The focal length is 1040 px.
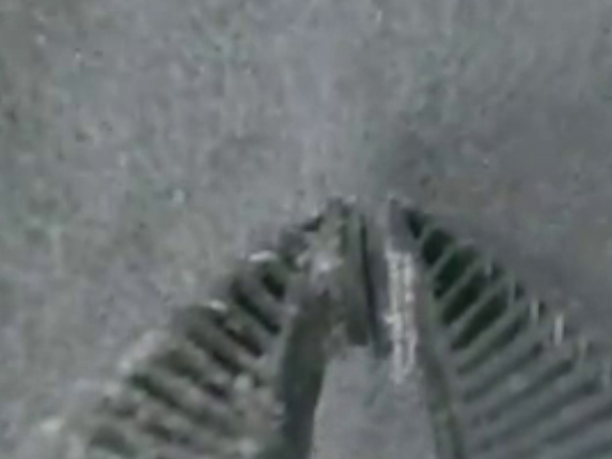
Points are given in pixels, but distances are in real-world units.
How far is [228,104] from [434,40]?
27 mm

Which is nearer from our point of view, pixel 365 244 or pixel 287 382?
pixel 287 382

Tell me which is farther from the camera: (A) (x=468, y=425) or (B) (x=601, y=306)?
(B) (x=601, y=306)

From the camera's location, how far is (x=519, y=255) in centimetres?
13.5

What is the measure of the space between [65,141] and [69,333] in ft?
0.082

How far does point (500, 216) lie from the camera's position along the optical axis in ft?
0.438

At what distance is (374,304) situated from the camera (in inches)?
4.94

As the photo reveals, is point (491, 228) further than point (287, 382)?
Yes

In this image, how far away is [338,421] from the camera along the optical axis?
14.2 cm

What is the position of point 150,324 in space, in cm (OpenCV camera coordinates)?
(-1.9, 1.2, 13.9)

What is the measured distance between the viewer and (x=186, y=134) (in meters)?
0.131

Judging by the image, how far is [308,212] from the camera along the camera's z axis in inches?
5.27

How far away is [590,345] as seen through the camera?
3.88 inches

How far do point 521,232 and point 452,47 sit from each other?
26 millimetres

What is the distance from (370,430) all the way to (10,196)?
0.055m

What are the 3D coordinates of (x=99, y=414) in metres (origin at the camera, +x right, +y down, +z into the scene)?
(-0.017, 0.015, 0.094)

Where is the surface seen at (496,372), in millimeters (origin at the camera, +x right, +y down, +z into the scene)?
(18, 13, 98)

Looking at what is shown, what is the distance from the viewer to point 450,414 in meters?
0.096

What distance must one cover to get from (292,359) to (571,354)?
0.026 meters

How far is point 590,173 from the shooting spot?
131mm
